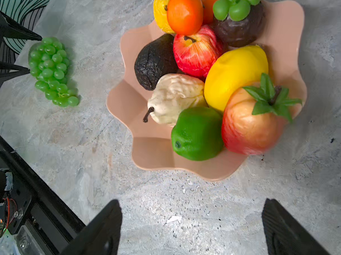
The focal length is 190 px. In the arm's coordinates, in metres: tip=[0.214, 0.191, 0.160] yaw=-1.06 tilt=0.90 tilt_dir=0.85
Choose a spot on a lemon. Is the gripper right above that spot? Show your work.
Lemon: pixel (235, 75)
Going straight down, the gripper lands at: (238, 191)
Offset right in the image ≈ 0.018 m
Offset up in the image ≈ 0.106 m
Image right, in the arm's axes = (cos(yaw), sin(yaw)) = (cos(-1.06), sin(-1.06)) = (0.489, -0.872)
Image up, in the arm's axes = (-sin(yaw), cos(yaw)) = (0.872, 0.489)
Move = offset right · image right + offset up · image up = 0.018 · (0.489, -0.872) + 0.106 · (0.872, 0.489) = (0.101, 0.036) m
New position = tip + move = (0.214, 0.191) + (0.101, 0.036) = (0.315, 0.227) m
Distance to move = √(0.101² + 0.036²) = 0.107 m
Lined up (within 0.02 m)? 0.107 ≥ 0.02, so no
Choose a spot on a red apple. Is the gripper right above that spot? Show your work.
Red apple: pixel (194, 55)
Going straight down, the gripper lands at: (238, 191)
Offset right in the image ≈ -0.027 m
Offset up in the image ≈ 0.142 m
Image right, in the arm's axes = (cos(yaw), sin(yaw)) = (cos(-1.06), sin(-1.06)) = (0.489, -0.872)
Image up, in the arm's axes = (-sin(yaw), cos(yaw)) = (0.872, 0.489)
Move = offset right · image right + offset up · image up = -0.027 · (0.489, -0.872) + 0.142 · (0.872, 0.489) = (0.111, 0.093) m
New position = tip + move = (0.214, 0.191) + (0.111, 0.093) = (0.325, 0.284) m
Distance to move = √(0.111² + 0.093²) = 0.145 m
Lined up (within 0.02 m)? 0.145 ≥ 0.02, so no
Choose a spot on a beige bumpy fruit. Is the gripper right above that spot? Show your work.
Beige bumpy fruit: pixel (177, 98)
Going straight down, the gripper lands at: (238, 191)
Offset right in the image ≈ -0.047 m
Offset up in the image ≈ 0.090 m
Image right, in the arm's axes = (cos(yaw), sin(yaw)) = (cos(-1.06), sin(-1.06)) = (0.489, -0.872)
Image up, in the arm's axes = (-sin(yaw), cos(yaw)) = (0.872, 0.489)
Move = offset right · image right + offset up · image up = -0.047 · (0.489, -0.872) + 0.090 · (0.872, 0.489) = (0.055, 0.085) m
New position = tip + move = (0.214, 0.191) + (0.055, 0.085) = (0.269, 0.276) m
Distance to move = √(0.055² + 0.085²) = 0.101 m
Lined up (within 0.02 m)? 0.101 ≥ 0.02, so no
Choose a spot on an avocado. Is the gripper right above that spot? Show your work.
Avocado: pixel (154, 62)
Going straight down, the gripper lands at: (238, 191)
Offset right in the image ≈ -0.082 m
Offset up in the image ≈ 0.144 m
Image right, in the arm's axes = (cos(yaw), sin(yaw)) = (cos(-1.06), sin(-1.06)) = (0.489, -0.872)
Image up, in the arm's axes = (-sin(yaw), cos(yaw)) = (0.872, 0.489)
Move = offset right · image right + offset up · image up = -0.082 · (0.489, -0.872) + 0.144 · (0.872, 0.489) = (0.085, 0.142) m
New position = tip + move = (0.214, 0.191) + (0.085, 0.142) = (0.299, 0.333) m
Distance to move = √(0.085² + 0.142²) = 0.165 m
Lined up (within 0.02 m)? 0.165 ≥ 0.02, so no
